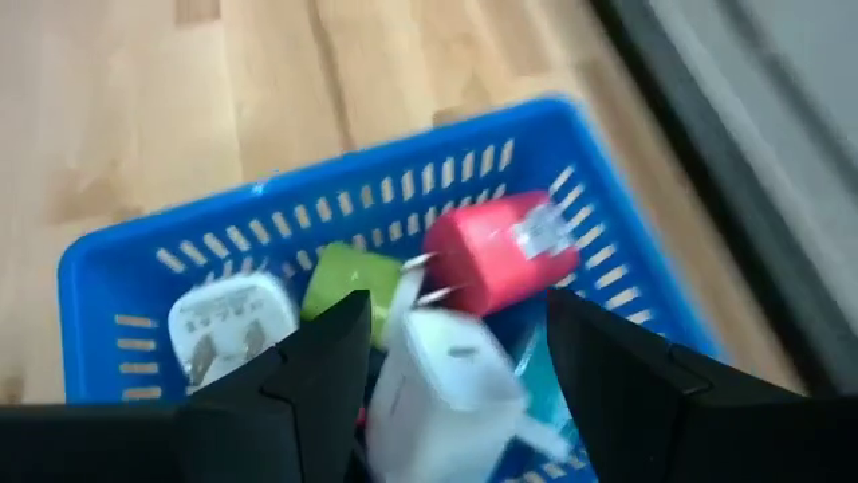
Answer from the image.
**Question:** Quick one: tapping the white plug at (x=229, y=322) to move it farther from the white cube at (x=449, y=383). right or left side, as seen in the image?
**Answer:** right

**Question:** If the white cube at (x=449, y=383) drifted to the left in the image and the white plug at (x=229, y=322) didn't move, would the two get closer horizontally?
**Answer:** yes

